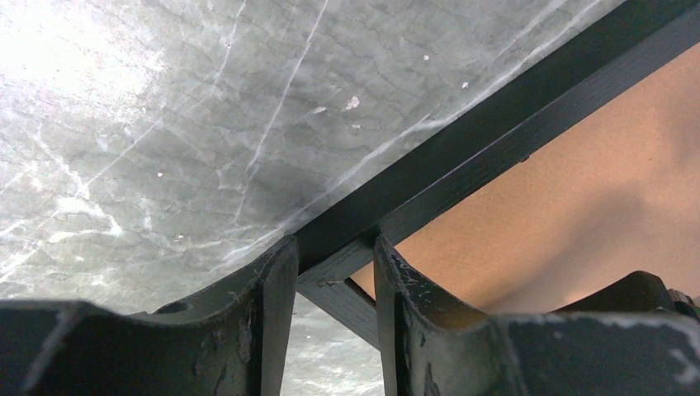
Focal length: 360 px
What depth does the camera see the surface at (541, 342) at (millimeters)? 32 mm.
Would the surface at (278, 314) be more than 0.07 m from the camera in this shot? Yes.
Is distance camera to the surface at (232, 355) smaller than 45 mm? No.
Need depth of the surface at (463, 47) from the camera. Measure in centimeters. 13.8 cm.
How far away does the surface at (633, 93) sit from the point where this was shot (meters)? 0.165 m.
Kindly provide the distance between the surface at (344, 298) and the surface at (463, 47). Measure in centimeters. 12.2 cm.
